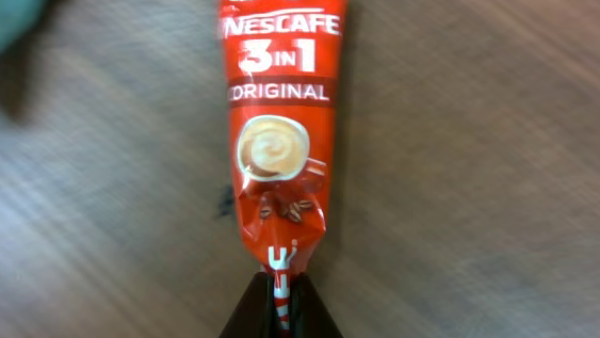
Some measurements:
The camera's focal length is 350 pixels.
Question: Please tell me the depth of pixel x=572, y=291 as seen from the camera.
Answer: 10.1 cm

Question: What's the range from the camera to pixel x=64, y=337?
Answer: 10.5 cm

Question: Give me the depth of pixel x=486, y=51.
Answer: 9.9 cm

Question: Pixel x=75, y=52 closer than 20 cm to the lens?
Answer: Yes

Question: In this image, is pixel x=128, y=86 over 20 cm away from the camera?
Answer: No

